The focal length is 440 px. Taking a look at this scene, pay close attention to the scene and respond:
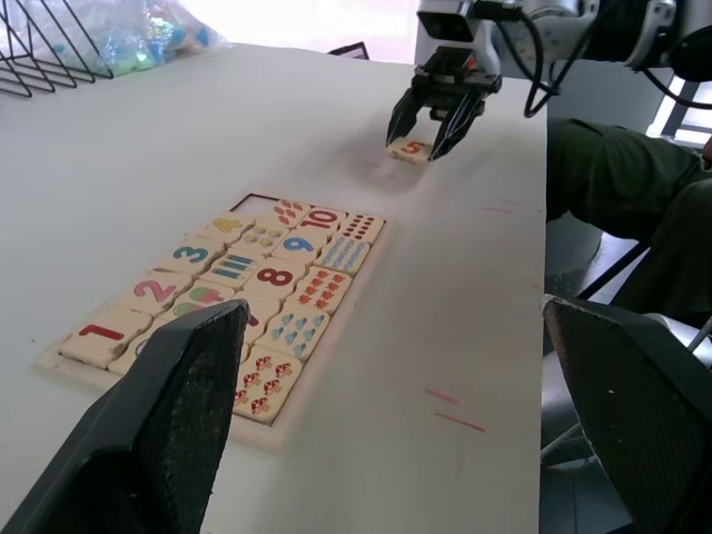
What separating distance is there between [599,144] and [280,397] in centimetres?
91.4

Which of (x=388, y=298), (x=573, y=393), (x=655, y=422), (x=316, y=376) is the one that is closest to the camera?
(x=655, y=422)

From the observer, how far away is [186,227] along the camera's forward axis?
30.4 cm

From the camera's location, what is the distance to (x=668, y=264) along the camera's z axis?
803 millimetres

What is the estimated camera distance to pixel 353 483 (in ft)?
0.549

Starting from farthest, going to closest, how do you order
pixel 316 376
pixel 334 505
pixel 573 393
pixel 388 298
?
pixel 388 298 > pixel 316 376 > pixel 334 505 > pixel 573 393

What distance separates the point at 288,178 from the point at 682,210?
30.04 inches

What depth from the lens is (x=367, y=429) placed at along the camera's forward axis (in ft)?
0.611

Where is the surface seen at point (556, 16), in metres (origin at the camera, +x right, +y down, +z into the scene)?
(0.166, -0.204, 0.356)

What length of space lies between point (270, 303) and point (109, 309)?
83 mm

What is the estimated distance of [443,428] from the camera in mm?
189

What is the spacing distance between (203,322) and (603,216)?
3.264 ft

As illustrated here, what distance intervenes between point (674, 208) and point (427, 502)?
2.816ft

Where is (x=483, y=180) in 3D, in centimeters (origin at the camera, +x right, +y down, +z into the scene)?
(11.6, -7.6, 39.6)

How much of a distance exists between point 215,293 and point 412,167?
23.7 cm

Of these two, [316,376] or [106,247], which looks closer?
[316,376]

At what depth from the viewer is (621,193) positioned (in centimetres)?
87.5

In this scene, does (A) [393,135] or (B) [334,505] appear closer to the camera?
(B) [334,505]

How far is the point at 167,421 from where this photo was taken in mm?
61

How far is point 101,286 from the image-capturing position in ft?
0.810

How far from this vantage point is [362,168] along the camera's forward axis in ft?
1.323

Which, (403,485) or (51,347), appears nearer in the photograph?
(403,485)

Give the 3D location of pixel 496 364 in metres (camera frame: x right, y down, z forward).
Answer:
(0.072, 0.050, 0.221)
